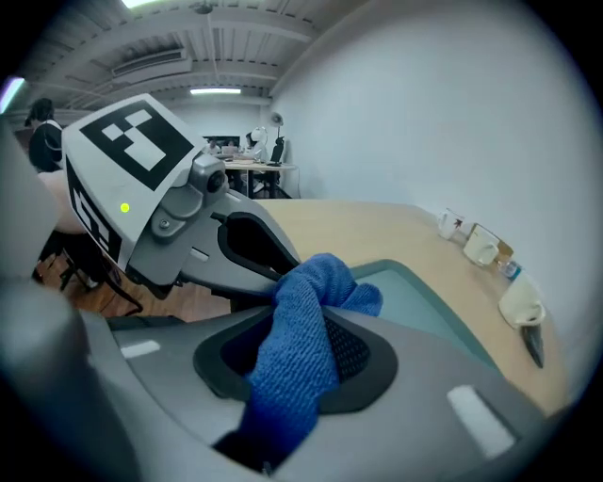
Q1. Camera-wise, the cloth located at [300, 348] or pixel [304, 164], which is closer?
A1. The cloth located at [300, 348]

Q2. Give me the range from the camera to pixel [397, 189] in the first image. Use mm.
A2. 857mm

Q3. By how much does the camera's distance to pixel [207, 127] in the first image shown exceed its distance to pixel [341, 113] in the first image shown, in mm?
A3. 1967mm

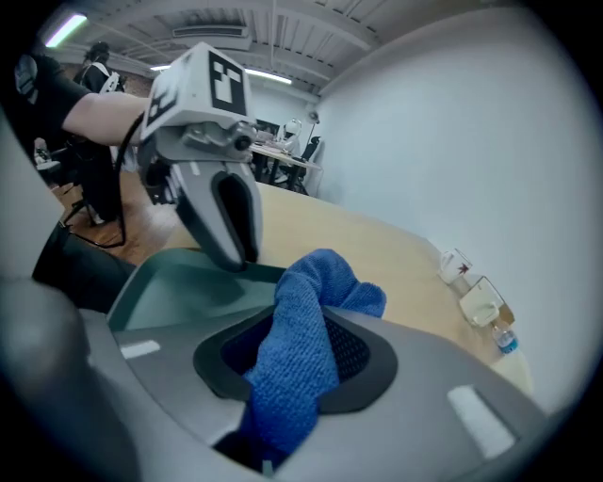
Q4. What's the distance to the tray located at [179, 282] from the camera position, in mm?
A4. 108mm

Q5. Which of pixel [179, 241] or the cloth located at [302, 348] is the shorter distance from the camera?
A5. The cloth located at [302, 348]

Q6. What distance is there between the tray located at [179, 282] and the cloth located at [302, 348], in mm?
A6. 124mm

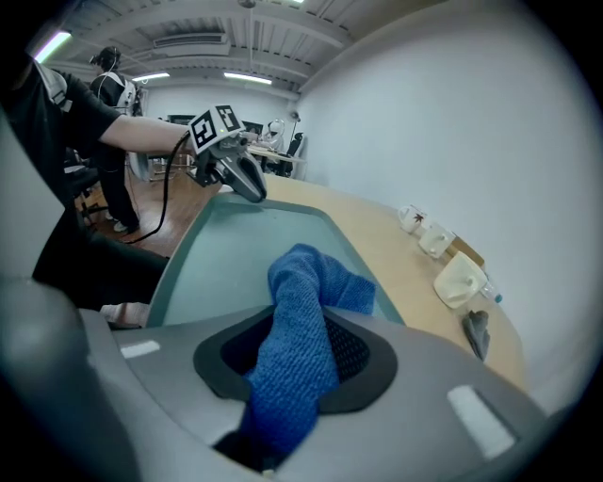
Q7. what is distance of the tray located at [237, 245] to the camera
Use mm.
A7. 177mm

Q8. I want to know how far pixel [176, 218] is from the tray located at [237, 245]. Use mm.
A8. 1574mm

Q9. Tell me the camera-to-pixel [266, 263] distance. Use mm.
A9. 170mm

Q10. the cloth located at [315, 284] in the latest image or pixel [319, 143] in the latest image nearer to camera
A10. The cloth located at [315, 284] in the latest image

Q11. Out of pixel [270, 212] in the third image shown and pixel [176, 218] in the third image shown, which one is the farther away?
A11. Pixel [176, 218] in the third image shown

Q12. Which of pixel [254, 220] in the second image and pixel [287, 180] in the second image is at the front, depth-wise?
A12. Pixel [254, 220] in the second image

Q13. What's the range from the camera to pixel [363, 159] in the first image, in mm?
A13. 1080mm

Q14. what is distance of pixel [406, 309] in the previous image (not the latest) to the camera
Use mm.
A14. 178mm

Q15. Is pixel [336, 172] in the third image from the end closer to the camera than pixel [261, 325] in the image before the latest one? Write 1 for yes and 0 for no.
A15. 0

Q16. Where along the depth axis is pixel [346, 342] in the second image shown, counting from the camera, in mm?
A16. 67mm

